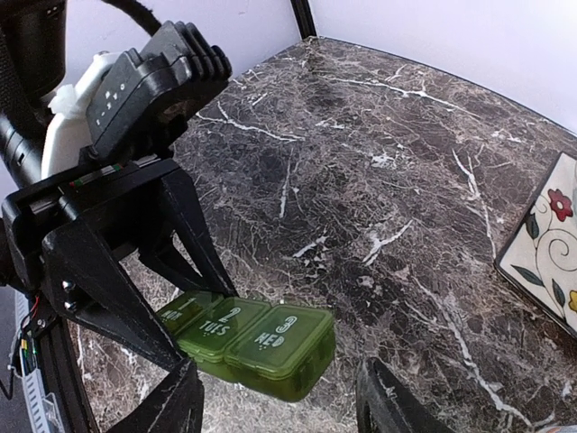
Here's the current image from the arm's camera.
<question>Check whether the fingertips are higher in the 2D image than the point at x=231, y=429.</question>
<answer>Yes.</answer>
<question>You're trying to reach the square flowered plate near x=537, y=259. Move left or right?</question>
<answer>Right.</answer>
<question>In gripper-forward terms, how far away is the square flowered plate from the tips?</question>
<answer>~0.122 meters.</answer>
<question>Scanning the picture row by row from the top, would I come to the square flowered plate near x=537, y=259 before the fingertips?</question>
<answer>Yes.</answer>
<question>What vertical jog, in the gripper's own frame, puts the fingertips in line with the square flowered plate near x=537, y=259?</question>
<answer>Down: 0.045 meters.</answer>
